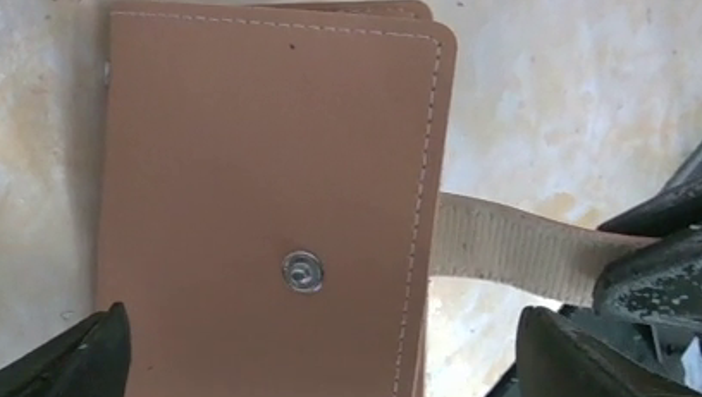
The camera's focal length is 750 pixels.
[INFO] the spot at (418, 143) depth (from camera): 14.4 centimetres.
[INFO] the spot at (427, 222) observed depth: 14.6 centimetres.
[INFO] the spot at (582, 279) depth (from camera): 15.7 centimetres.
